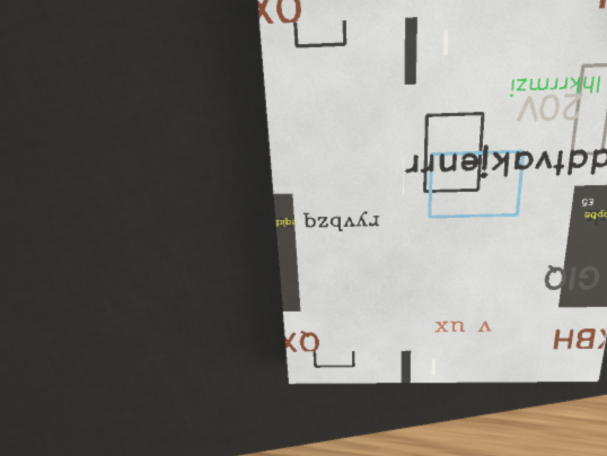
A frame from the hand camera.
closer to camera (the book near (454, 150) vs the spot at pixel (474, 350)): the book near (454, 150)
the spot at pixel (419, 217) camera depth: 0.21m
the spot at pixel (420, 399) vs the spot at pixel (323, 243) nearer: the spot at pixel (323, 243)
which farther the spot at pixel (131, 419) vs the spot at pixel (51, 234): the spot at pixel (131, 419)
